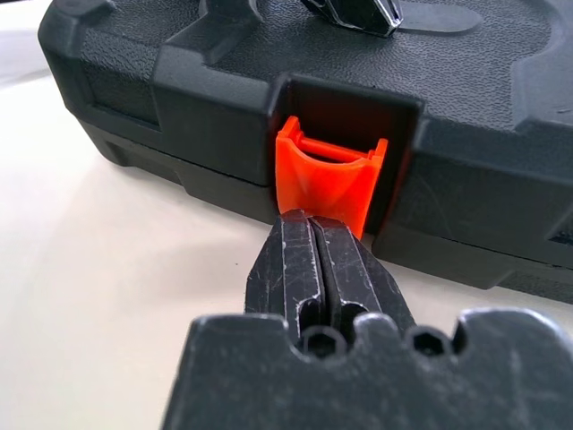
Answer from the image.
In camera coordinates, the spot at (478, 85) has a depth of 9.0 cm.
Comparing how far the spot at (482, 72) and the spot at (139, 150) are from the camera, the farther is the spot at (139, 150).
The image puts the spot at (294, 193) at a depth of 9.9 cm.
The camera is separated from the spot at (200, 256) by 13.3 cm.
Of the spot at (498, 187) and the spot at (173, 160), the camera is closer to the spot at (498, 187).
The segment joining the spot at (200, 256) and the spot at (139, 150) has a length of 4.5 cm.
